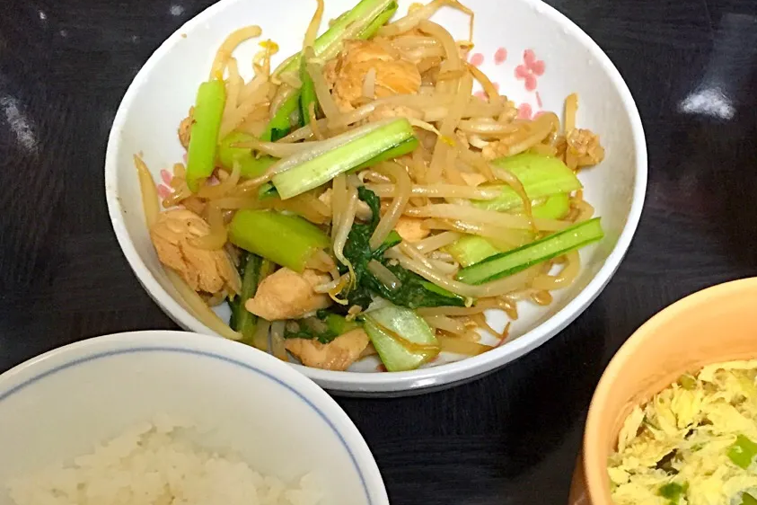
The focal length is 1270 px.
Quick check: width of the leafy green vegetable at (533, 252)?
0.7 cm
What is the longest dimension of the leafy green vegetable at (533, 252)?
4.7 cm
